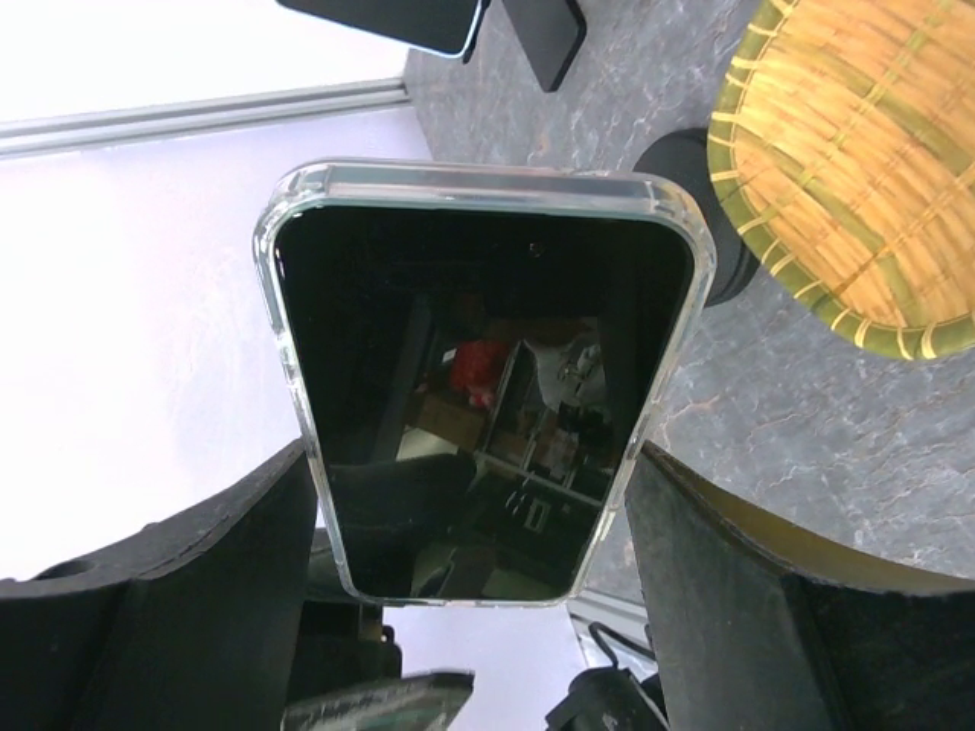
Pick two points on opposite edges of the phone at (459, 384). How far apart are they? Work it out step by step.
True size ≈ 7.4 cm
Endpoints: (286, 379), (658, 391)
Apparent size = √((658 - 286)² + (391 - 379)²) = 372 px
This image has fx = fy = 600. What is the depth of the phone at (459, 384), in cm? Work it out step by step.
Depth = focal length · true size / apparent size = 600 · 7.4 / 372 = 11.9 cm
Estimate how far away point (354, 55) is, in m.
0.77
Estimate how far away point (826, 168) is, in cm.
28.0
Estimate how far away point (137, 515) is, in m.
0.66
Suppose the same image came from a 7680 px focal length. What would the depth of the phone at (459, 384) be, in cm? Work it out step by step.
Depth = focal length · true size / apparent size = 7680 · 7.4 / 372 = 152.8 cm
